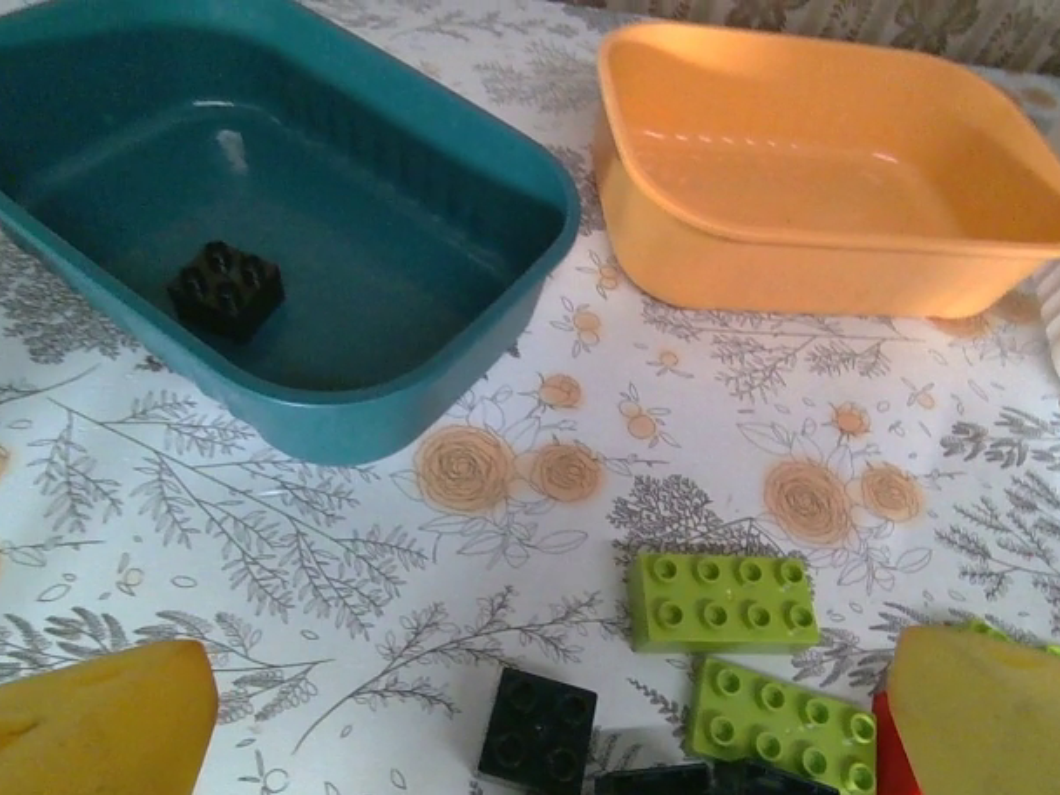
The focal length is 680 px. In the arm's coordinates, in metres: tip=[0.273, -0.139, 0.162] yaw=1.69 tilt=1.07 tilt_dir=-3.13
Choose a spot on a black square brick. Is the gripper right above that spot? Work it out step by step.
Black square brick: at (537, 727)
Spot straight below the gripper: (460, 792)
Error right in the picture ≈ 0.021 m
Error up in the picture ≈ 0.016 m
Picture right, in the arm's axes = (cos(yaw), sin(yaw)) = (cos(1.69), sin(1.69)) = (-0.119, 0.993)
Picture up, in the arm's axes = (-sin(yaw), cos(yaw)) = (-0.993, -0.119)
Move = error right × picture right + error up × picture up = 0.021 × (-0.119, 0.993) + 0.016 × (-0.993, -0.119) = (-0.018, 0.019) m
Target = tip + move = (0.273, -0.139) + (-0.018, 0.019) = (0.255, -0.120) m
Length of the move = √((-0.018)² + 0.019²) = 0.026 m
Lined up (within 0.02 m)? 0.026 ≥ 0.02, so no
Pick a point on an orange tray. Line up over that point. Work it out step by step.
Orange tray: at (811, 262)
Spot straight below the gripper: (460, 792)
Error right in the picture ≈ 0.139 m
Error up in the picture ≈ 0.204 m
Picture right, in the arm's axes = (cos(yaw), sin(yaw)) = (cos(1.69), sin(1.69)) = (-0.119, 0.993)
Picture up, in the arm's axes = (-sin(yaw), cos(yaw)) = (-0.993, -0.119)
Move = error right × picture right + error up × picture up = 0.139 × (-0.119, 0.993) + 0.204 × (-0.993, -0.119) = (-0.219, 0.114) m
Target = tip + move = (0.273, -0.139) + (-0.219, 0.114) = (0.054, -0.025) m
Length of the move = √((-0.219)² + 0.114²) = 0.247 m
Lined up before moving (within 0.02 m)? 0.247 ≥ 0.02, so no
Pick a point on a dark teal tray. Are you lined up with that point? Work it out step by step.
Dark teal tray: at (410, 332)
Spot straight below the gripper: (460, 792)
Error right in the picture ≈ -0.033 m
Error up in the picture ≈ 0.178 m
Picture right, in the arm's axes = (cos(yaw), sin(yaw)) = (cos(1.69), sin(1.69)) = (-0.119, 0.993)
Picture up, in the arm's axes = (-sin(yaw), cos(yaw)) = (-0.993, -0.119)
Move = error right × picture right + error up × picture up = -0.033 × (-0.119, 0.993) + 0.178 × (-0.993, -0.119) = (-0.173, -0.054) m
Target = tip + move = (0.273, -0.139) + (-0.173, -0.054) = (0.100, -0.193) m
Length of the move = √((-0.173)² + (-0.054)²) = 0.181 m
Lined up (within 0.02 m)? 0.181 ≥ 0.02, so no
